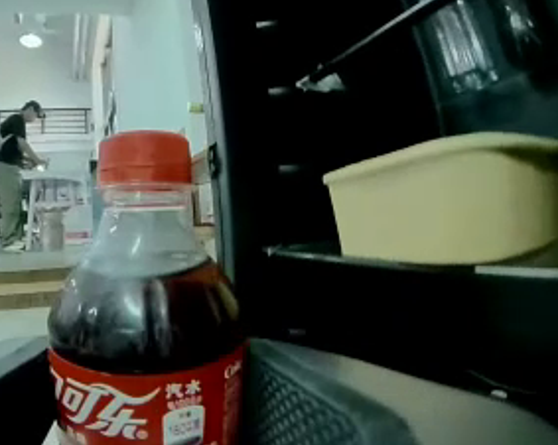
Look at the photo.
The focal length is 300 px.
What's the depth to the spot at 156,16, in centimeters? It's roughly 166.5 centimeters from the lens.
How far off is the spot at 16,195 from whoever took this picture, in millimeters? 1970 millimeters from the camera.
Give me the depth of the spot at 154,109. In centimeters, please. It's about 187.4 centimeters away.
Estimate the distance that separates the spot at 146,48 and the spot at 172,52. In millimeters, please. About 607 millimeters apart.
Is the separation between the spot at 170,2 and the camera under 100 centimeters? no
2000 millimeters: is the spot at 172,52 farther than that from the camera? no
